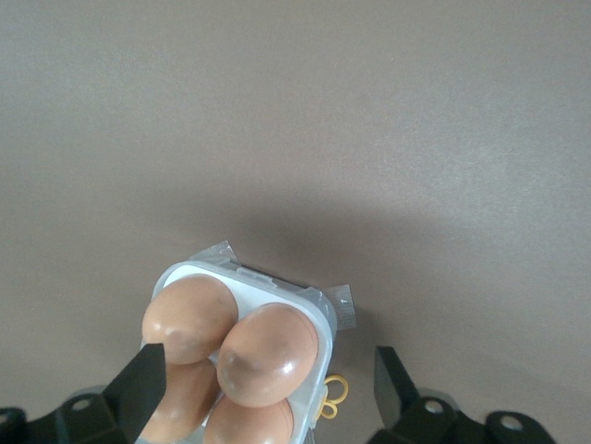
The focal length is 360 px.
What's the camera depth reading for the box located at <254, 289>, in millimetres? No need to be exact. 187 mm
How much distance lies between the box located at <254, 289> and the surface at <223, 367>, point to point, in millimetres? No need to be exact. 41 mm
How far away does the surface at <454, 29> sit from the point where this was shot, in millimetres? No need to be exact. 188 mm
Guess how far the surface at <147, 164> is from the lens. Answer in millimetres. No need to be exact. 239 mm
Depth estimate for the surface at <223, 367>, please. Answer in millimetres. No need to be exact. 162 mm
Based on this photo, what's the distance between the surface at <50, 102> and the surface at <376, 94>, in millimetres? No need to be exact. 227 mm
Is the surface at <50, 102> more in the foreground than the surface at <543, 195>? nope
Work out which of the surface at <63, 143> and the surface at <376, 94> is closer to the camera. the surface at <376, 94>
